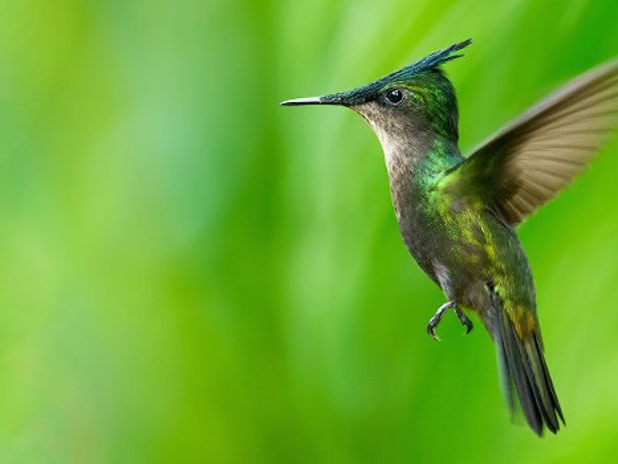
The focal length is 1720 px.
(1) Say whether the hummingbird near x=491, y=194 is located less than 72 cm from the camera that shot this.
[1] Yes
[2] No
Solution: [1] Yes
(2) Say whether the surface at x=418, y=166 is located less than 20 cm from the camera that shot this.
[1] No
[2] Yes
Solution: [1] No
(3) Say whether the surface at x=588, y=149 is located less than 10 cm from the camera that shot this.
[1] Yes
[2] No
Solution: [2] No
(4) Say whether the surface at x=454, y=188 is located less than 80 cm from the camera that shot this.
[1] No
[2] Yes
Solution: [2] Yes
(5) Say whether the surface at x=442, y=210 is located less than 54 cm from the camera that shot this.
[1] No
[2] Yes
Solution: [2] Yes
